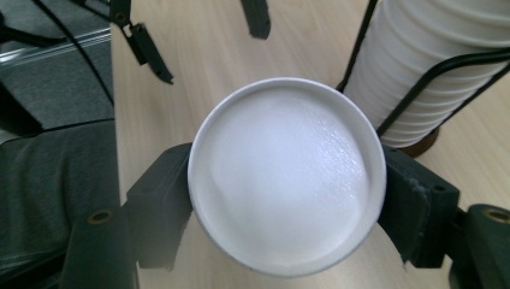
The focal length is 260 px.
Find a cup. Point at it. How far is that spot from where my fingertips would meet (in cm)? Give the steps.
Where the fingertips would meet: pixel (275, 164), depth ≈ 11.2 cm
Cup: pixel (286, 175), depth ≈ 8.6 cm
Ahead = object depth − fingertip depth = 8.6 − 11.2 = -2.6 cm
Right of the fingertips ≈ 0.2 cm
Down from the fingertips ≈ 0.2 cm
Straight-line distance = √(ahead² + right² + down²) = √((-2.6)² + 0.2² + 0.2²) = 2.6 cm
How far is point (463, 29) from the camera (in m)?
0.13
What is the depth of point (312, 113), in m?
0.09
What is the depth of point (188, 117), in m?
0.28
